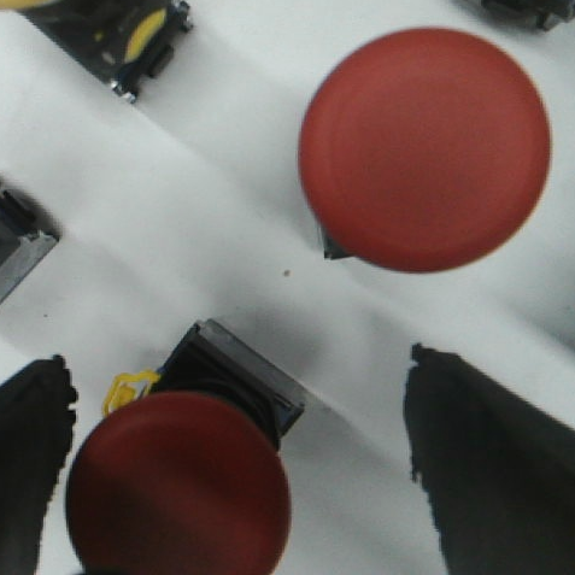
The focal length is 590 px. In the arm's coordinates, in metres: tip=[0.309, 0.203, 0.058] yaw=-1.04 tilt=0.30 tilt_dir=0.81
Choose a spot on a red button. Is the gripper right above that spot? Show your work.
Red button: pixel (180, 485)
Where the gripper would land: (235, 430)
Offset right in the picture ≈ -0.008 m
Offset up in the picture ≈ -0.004 m
Picture right, in the arm's axes = (cos(yaw), sin(yaw)) = (cos(-1.04), sin(-1.04)) = (0.506, -0.862)
Picture up, in the arm's axes = (-sin(yaw), cos(yaw)) = (0.862, 0.506)
Move = offset right × picture right + offset up × picture up = -0.008 × (0.506, -0.862) + (-0.004) × (0.862, 0.506) = (-0.007, 0.005) m
Target = tip + move = (0.309, 0.203) + (-0.007, 0.005) = (0.302, 0.208) m
Distance to move = √((-0.007)² + 0.005²) = 0.009 m
Lined up (within 0.02 m)? 0.009 < 0.02, so yes
